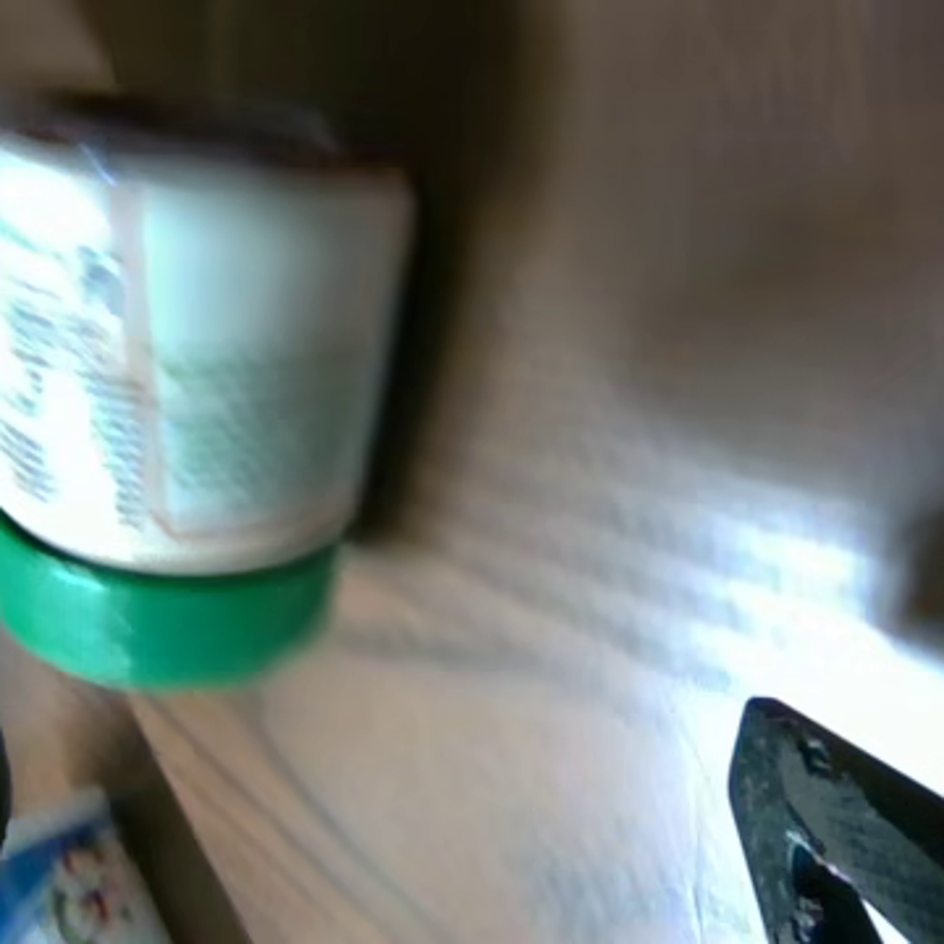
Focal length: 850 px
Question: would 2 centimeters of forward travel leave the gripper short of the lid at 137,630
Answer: Yes.

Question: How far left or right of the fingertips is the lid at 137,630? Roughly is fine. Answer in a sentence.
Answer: That's 3 centimeters left.

